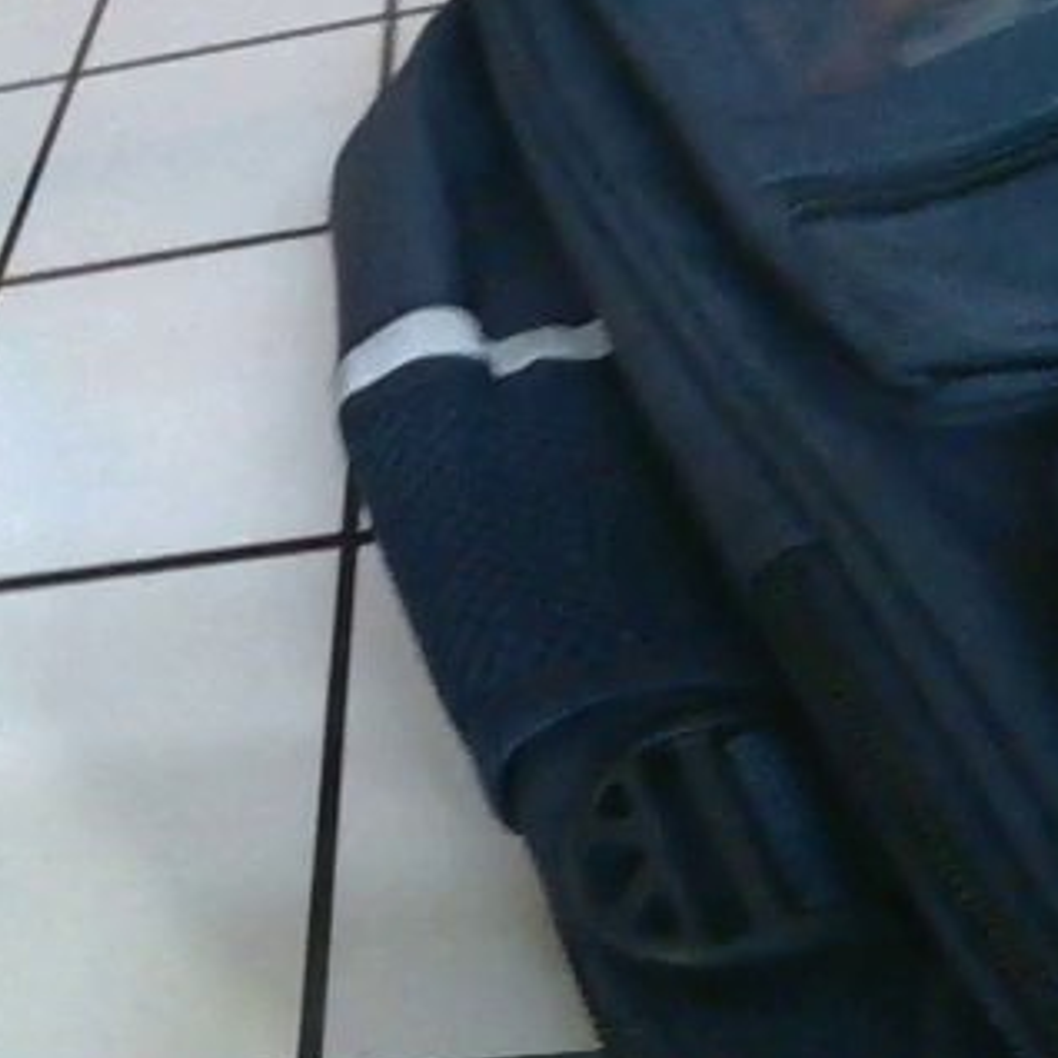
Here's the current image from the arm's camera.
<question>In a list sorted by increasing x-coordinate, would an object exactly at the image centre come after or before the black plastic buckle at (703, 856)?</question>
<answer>Before.</answer>
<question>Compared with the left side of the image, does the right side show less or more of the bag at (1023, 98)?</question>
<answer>More.</answer>
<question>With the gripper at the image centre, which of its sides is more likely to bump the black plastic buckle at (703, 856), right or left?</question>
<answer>Right.</answer>
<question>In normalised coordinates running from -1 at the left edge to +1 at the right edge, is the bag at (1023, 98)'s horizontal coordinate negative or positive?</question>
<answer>Positive.</answer>
